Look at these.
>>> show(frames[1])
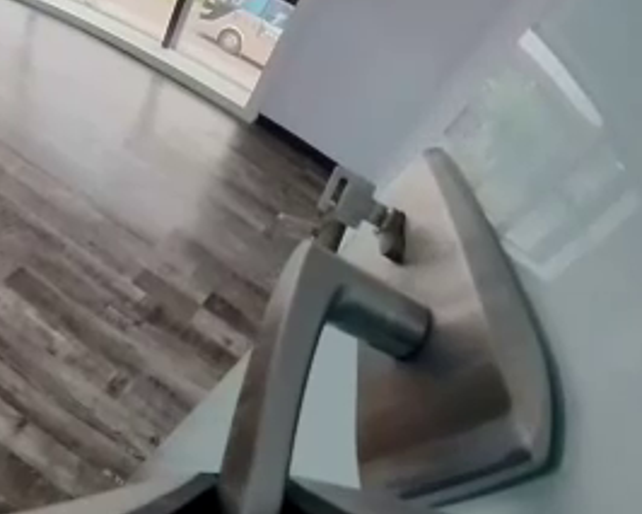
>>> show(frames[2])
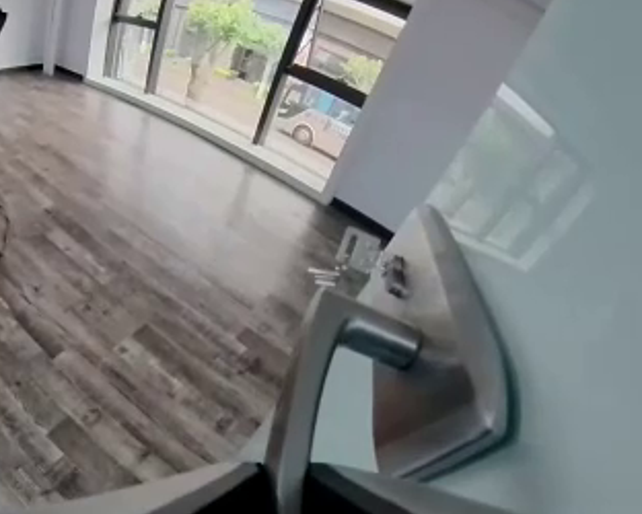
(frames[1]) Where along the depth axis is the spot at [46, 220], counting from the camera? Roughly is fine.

115 centimetres

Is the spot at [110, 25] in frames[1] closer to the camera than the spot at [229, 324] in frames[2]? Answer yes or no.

No

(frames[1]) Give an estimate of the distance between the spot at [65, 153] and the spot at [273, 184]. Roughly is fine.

117 centimetres

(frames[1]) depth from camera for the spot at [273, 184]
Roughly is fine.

219 centimetres

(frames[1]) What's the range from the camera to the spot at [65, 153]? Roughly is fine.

144 centimetres

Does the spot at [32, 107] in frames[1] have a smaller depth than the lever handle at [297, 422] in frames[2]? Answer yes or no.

No

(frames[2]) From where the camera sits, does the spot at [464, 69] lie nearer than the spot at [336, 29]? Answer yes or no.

Yes

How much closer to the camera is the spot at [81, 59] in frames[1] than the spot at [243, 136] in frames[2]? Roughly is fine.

110 centimetres

